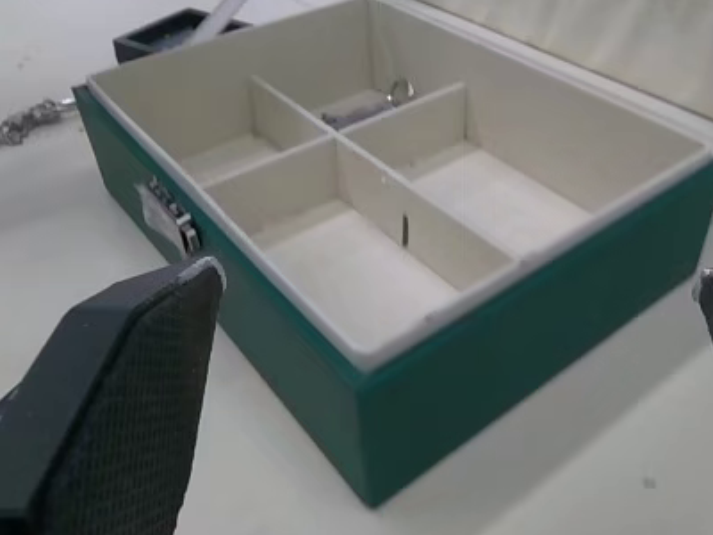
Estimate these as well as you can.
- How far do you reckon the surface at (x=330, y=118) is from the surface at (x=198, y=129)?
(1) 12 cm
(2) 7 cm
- (2)
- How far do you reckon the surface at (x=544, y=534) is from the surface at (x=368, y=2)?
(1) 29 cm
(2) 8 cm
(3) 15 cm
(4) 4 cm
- (1)
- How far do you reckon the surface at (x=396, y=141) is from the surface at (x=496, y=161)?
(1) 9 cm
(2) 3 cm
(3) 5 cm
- (3)
